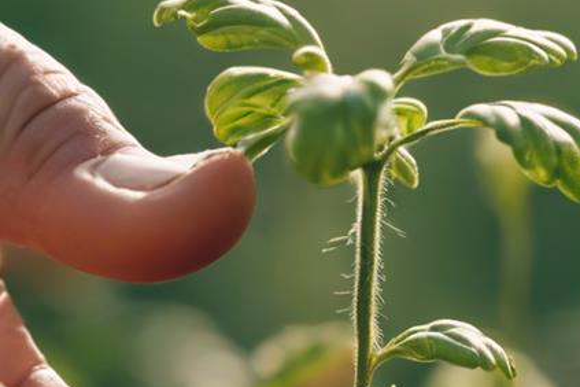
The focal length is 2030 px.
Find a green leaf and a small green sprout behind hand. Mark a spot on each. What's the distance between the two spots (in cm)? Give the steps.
Green leaf: at (484, 51), depth ≈ 30.9 cm
Small green sprout behind hand: at (381, 146), depth ≈ 31.5 cm
Difference across the image ≈ 2.1 cm
Depth difference = 31.5 − 30.9 = 0.6 cm
Straight-line distance = √(difference across the image² + depth difference²) = √(2.1² + 0.6²) = 2.2 cm
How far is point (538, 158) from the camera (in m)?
0.295
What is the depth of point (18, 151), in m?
0.329
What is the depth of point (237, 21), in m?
0.310
